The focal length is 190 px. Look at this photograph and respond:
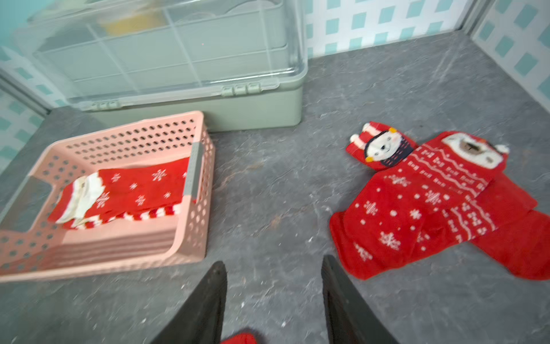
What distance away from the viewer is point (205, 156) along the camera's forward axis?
0.317m

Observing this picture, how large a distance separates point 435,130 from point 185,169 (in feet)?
1.398

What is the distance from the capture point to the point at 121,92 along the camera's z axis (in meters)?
0.319

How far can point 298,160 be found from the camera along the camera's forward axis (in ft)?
1.095

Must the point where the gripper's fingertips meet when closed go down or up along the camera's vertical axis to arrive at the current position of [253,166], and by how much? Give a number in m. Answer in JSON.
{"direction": "up", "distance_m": 0.051}

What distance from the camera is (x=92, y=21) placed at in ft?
0.833

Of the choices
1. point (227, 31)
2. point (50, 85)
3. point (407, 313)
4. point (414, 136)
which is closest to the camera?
point (407, 313)

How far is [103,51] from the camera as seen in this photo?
27.6 cm

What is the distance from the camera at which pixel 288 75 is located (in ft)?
0.904

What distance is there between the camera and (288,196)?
30.4 centimetres

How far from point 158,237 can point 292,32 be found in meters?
0.340

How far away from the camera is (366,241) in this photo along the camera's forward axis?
23.0 centimetres

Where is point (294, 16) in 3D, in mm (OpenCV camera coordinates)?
(29, -170, 233)

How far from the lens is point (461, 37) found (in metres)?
0.428

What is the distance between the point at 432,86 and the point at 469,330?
0.365 metres

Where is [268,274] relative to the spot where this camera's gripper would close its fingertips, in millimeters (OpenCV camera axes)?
(-3, 81, 157)

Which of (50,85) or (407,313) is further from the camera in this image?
(50,85)

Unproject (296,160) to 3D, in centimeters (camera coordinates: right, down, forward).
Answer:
(4.5, -1.1, 33.5)

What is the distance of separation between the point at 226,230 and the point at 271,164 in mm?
126

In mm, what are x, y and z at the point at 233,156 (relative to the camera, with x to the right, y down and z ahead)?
(-70, -18, 363)

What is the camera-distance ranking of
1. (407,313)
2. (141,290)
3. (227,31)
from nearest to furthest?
(407,313)
(227,31)
(141,290)

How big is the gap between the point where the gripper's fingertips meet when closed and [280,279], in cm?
17.4

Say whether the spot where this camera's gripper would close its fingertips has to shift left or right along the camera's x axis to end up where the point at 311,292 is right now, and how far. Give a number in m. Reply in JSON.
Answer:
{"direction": "right", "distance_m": 0.050}

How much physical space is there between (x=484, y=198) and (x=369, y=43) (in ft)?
1.385

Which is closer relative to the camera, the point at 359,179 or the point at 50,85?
the point at 359,179

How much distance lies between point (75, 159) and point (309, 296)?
18.80 inches

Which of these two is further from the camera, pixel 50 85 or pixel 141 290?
pixel 50 85
